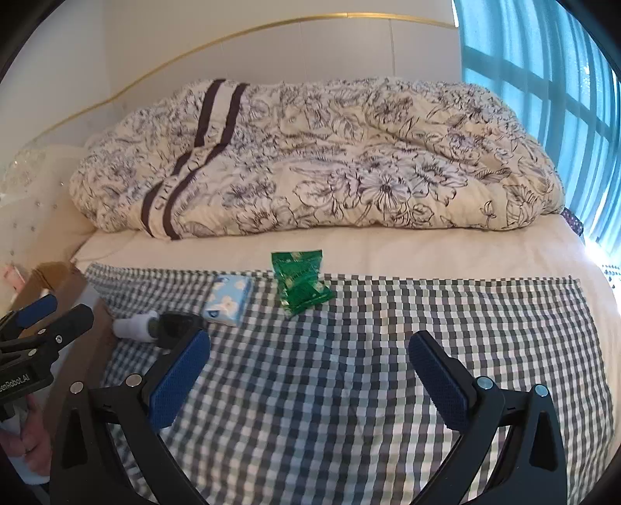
Say whether the surface at (245,248) sits closer to the lens than the surface at (384,261) does. Reply YES or NO. Answer: NO.
How much distance separates the camera from the surface at (161,112)? (in cm) Answer: Estimated at 61.4 cm.
Looking at this photo, what's the depth of the surface at (420,263)? (in cm) Answer: Estimated at 32.8 cm.
Is the surface at (348,98) in front of the surface at (404,196), as seen from the camera? Reply YES or NO. Answer: NO.
Camera-to-surface at (174,285) range? (in cm) Answer: Its depth is about 37.0 cm.
Tell me the distance between the surface at (245,248) and the surface at (420,263). (in cm) Answer: Roughly 29.6 cm.
